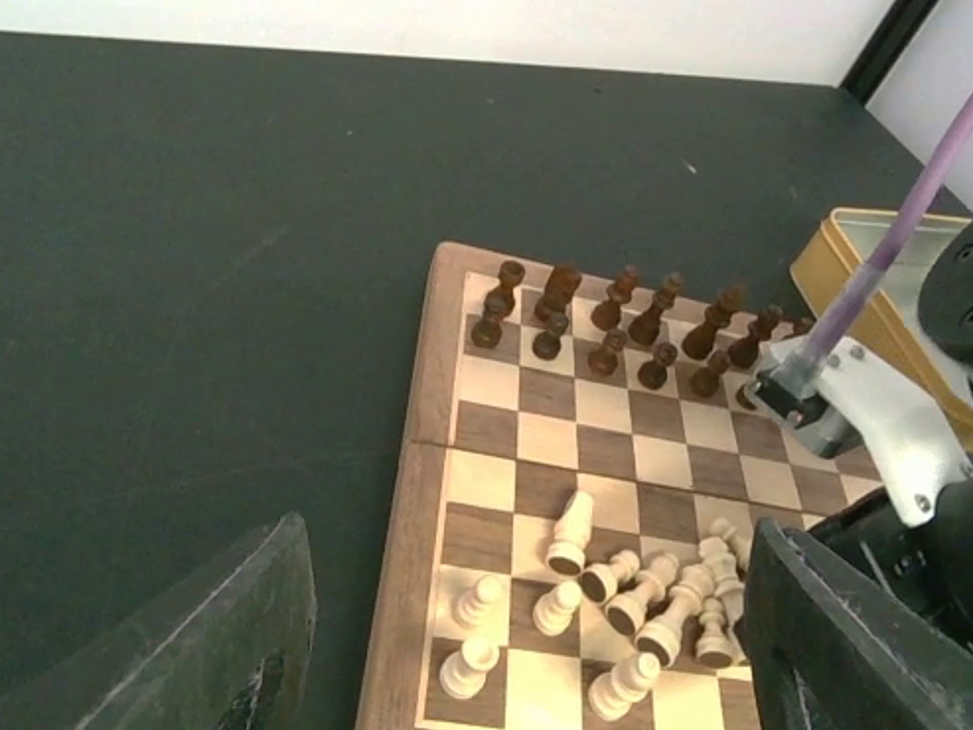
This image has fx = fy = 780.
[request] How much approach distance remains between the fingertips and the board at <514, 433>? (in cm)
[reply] 24.1 cm
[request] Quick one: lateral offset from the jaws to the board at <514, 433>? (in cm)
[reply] Left 1.1 cm
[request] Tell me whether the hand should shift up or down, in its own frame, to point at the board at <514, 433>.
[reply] Down
